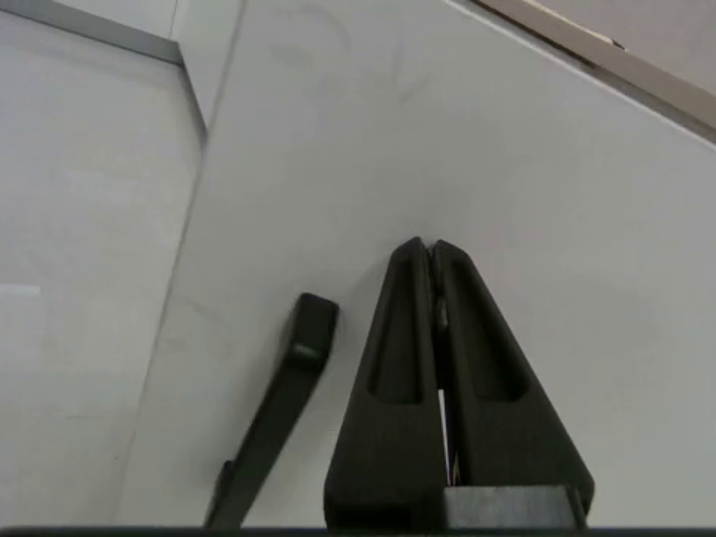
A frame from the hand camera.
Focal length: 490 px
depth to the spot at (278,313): 133 millimetres
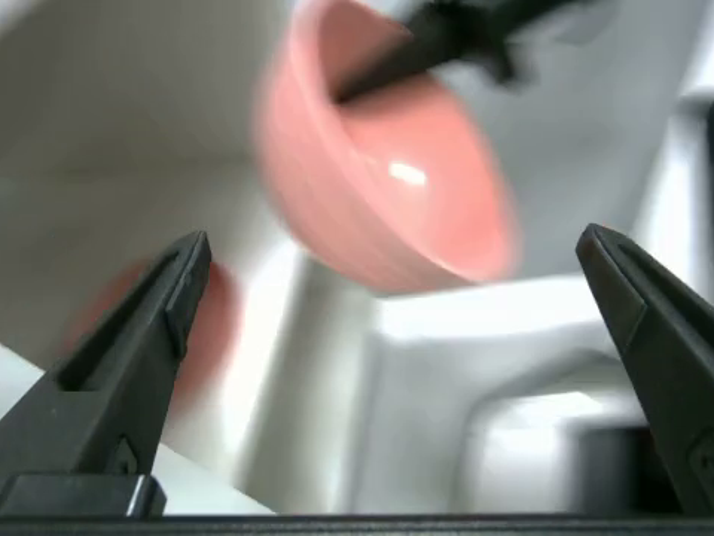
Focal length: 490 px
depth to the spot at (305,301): 442 millimetres
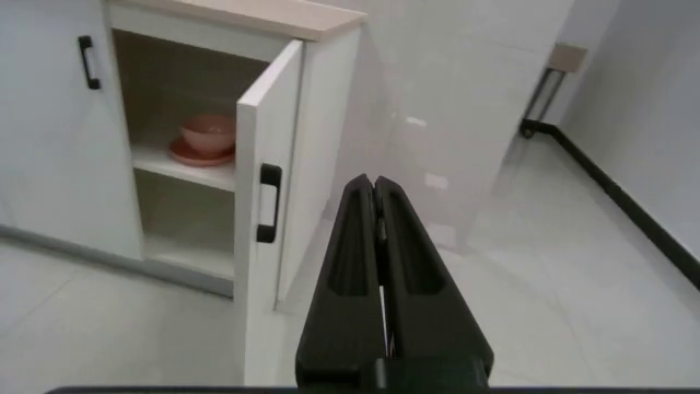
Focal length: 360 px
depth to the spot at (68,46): 706 millimetres
